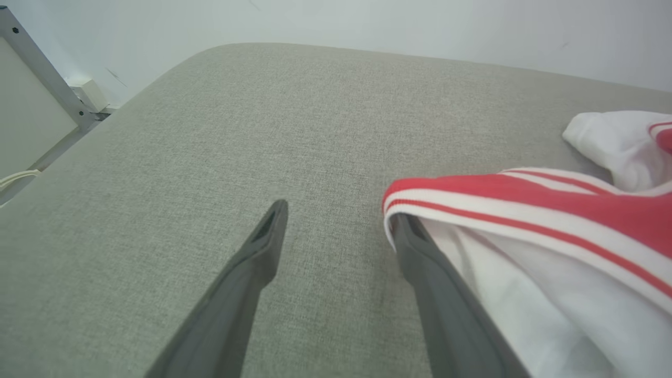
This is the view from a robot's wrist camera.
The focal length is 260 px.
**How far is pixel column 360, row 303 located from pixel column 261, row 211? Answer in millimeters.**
Roughly 86 millimeters.

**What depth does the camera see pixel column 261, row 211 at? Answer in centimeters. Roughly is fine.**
17 centimeters from the camera.

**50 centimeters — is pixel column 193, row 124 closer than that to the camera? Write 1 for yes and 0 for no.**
1

